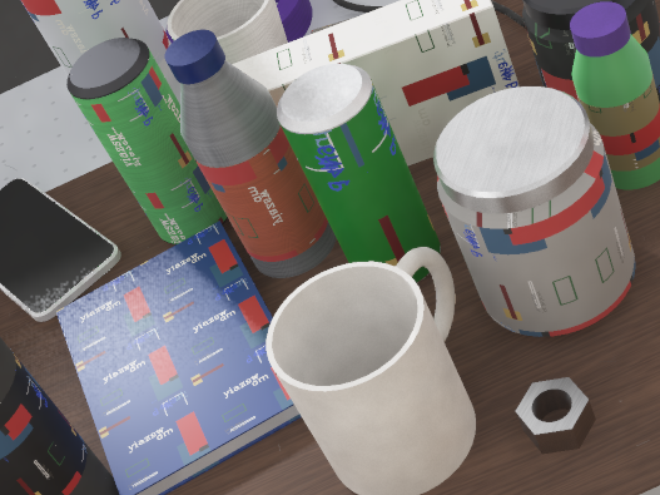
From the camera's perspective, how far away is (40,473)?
0.69 metres

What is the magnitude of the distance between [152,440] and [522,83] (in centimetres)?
33.0

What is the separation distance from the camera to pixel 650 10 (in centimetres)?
76.3

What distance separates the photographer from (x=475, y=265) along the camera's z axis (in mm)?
694

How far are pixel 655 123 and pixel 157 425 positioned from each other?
0.32m

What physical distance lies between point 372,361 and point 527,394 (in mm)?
90

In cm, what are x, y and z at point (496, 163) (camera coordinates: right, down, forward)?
(8.1, -4.1, 65.8)

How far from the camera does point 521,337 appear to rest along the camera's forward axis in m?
0.72

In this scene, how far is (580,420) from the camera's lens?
65.5 cm

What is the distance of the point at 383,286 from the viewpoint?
674 mm

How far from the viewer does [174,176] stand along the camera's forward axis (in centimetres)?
83.0

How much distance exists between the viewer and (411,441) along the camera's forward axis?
2.129ft

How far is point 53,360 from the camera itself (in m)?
0.84

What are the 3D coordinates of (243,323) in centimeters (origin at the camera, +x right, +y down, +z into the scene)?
(-5.0, 4.4, 78.6)

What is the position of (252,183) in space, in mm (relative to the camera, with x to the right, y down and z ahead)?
(-44, -36, 765)

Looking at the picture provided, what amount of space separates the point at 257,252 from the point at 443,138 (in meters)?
0.17
